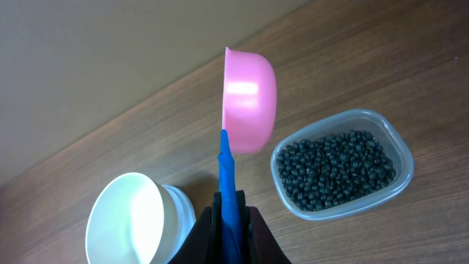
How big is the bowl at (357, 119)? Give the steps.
True size ≈ 16.1 cm
Edges: (277, 191), (403, 140)
Size in the image = sqrt((403 - 277)^2 + (191 - 140)^2) = 136 px
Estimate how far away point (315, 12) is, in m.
0.486
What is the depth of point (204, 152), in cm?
47.9
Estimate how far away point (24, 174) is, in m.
0.749
